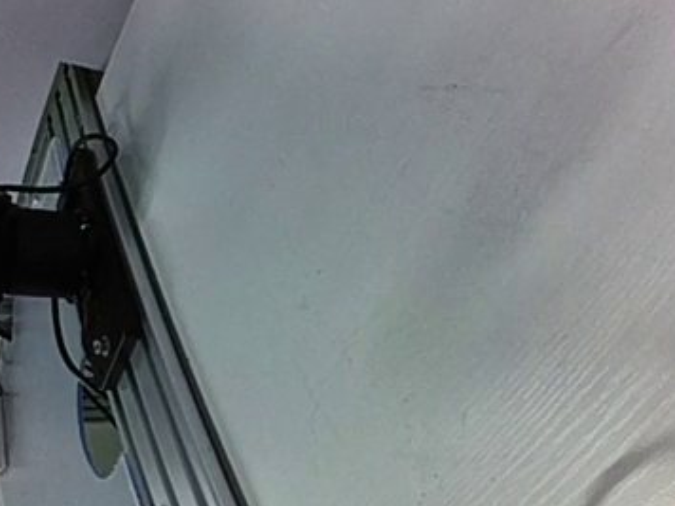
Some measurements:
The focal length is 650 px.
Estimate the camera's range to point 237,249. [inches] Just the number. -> 13.0
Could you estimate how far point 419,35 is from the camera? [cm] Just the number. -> 24.1
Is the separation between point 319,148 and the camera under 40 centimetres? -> yes
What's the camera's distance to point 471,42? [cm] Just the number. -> 22.2
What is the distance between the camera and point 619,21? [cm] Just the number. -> 17.6
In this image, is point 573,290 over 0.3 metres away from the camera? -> no
